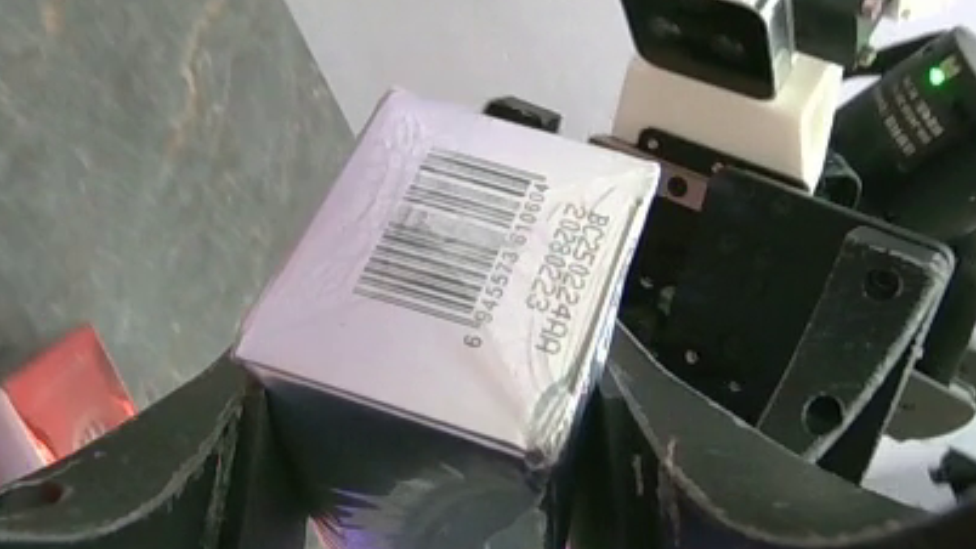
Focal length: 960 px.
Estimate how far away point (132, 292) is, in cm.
48.8
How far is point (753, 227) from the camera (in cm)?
23.8
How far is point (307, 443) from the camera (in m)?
0.110
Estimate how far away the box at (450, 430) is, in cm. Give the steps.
True size ≈ 3.2 cm
Endpoints: (269, 396), (567, 452)
Size in pixels = √((567 − 269)² + (452 − 396)²) = 303 px
Depth = focal length × true size / size in pixels = 960 × 3.2 / 303 = 10.1 cm
